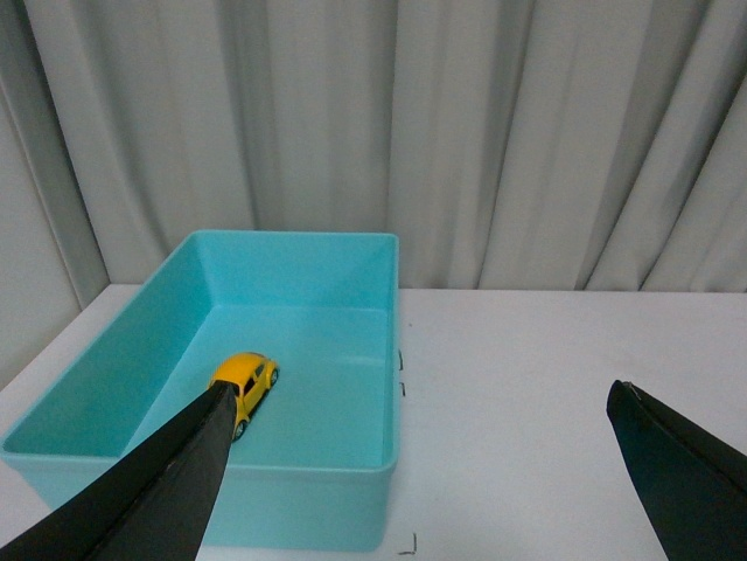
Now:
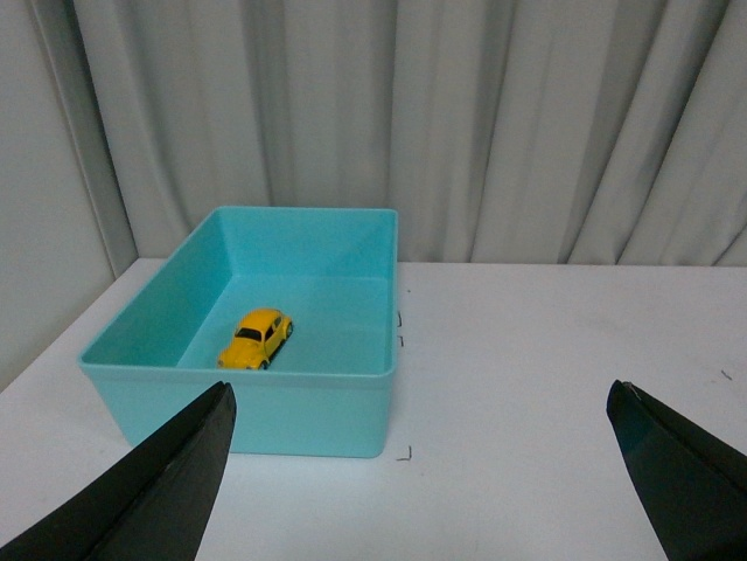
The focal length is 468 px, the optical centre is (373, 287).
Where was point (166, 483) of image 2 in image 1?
on the gripper
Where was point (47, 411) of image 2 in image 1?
hidden
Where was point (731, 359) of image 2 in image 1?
out of view
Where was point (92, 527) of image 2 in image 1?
on the gripper
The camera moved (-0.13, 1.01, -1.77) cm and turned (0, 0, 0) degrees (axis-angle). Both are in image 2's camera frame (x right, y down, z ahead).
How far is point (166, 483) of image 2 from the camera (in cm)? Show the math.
Same point in image 1: it moves with the camera, so can't triangulate
Estimated depth ≈ 7.3 cm
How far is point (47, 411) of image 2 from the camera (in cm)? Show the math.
Same point in image 1: hidden, so can't triangulate
Estimated depth ≈ 42.9 cm
